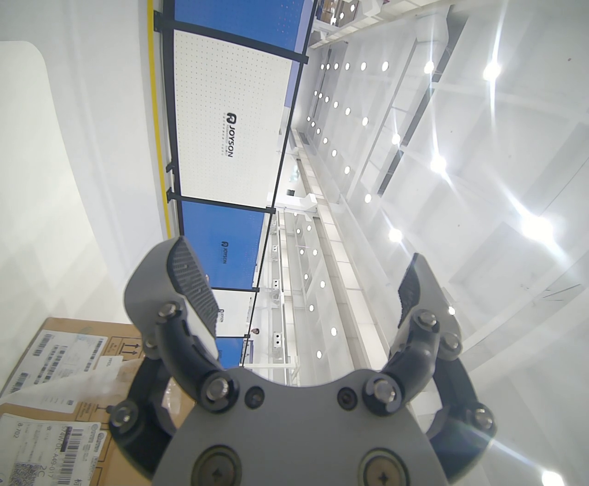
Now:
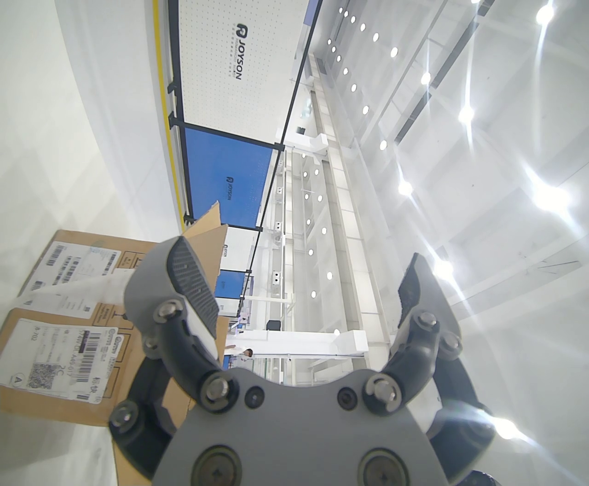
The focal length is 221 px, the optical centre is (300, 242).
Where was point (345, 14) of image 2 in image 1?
[319, 95]
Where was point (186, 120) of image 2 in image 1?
[183, 194]
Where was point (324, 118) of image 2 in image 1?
[311, 180]
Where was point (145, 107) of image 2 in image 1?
[145, 186]
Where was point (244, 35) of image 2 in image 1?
[233, 121]
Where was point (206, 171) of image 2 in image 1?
[202, 238]
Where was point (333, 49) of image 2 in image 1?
[312, 124]
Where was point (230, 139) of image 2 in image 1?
[224, 207]
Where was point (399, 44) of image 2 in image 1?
[369, 114]
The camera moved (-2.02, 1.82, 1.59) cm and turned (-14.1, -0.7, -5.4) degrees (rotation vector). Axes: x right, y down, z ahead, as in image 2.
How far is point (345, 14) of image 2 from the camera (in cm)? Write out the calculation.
Match in image 1: (319, 95)
Lens distortion: too large to triangulate
Depth ≈ 722.0 cm
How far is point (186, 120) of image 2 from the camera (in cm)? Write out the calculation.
Match in image 1: (183, 194)
Lens distortion: small
With the camera's turn undone = (183, 194) rotated by (14.1, 0.7, 5.4) degrees = (183, 121)
Parallax in x = 183 - 186 = -3 px, too small to triangulate
Depth ≈ 215.2 cm
